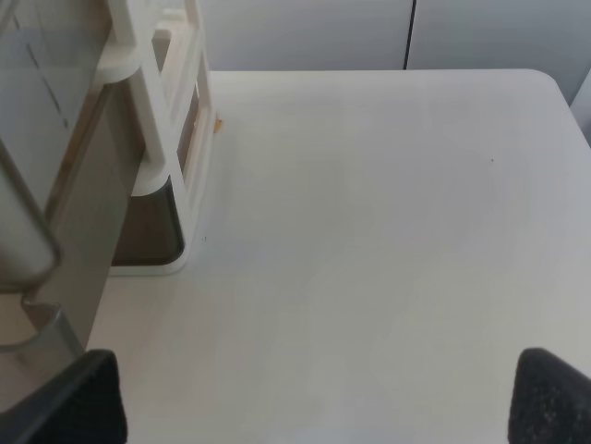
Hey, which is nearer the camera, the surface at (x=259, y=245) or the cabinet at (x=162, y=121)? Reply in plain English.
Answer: The cabinet at (x=162, y=121) is closer.
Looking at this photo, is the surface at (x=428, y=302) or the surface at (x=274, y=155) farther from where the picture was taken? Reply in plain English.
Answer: The surface at (x=274, y=155).
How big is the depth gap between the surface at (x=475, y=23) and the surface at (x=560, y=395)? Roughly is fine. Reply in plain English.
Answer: It's 59 cm farther away.
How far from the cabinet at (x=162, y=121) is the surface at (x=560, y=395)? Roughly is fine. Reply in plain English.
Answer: 33 cm
